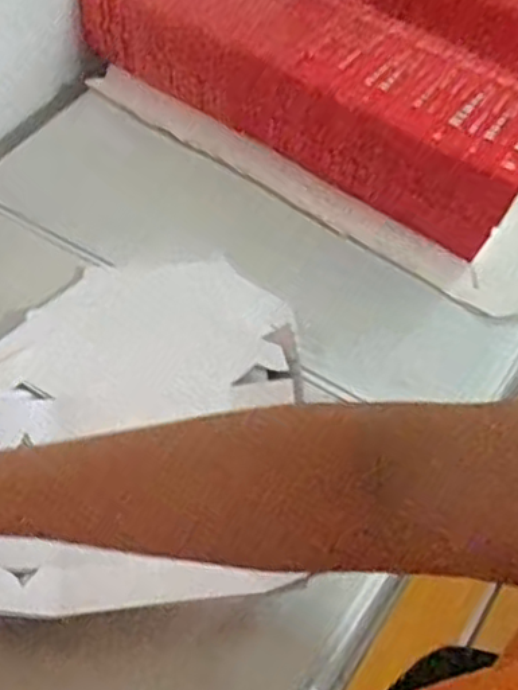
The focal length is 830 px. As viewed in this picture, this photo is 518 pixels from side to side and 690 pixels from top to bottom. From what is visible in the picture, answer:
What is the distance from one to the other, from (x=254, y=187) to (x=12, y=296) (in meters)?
0.315

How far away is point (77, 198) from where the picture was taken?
41.29 inches

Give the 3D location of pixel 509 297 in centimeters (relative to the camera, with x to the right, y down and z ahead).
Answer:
(26.4, -4.9, 95.4)

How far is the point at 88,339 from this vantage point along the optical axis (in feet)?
2.828

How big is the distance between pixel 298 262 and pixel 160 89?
1.146 ft

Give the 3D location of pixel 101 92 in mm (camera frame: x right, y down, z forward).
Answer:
(-231, -367, 1201)

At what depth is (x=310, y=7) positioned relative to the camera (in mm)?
1110

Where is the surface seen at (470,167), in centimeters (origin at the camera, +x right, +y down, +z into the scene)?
(21.9, -18.8, 94.2)

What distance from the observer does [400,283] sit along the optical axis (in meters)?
0.966

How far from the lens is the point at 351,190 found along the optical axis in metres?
1.041

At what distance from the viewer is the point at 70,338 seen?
2.790 feet

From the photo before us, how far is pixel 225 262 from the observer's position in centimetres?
94.7

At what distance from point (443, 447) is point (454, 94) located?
66.0 cm

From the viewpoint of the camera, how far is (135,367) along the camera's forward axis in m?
0.834

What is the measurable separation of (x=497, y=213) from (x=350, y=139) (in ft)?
0.597

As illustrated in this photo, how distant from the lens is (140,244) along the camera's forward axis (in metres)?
0.976

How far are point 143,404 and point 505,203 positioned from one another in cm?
45.9

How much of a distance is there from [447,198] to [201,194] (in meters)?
0.279
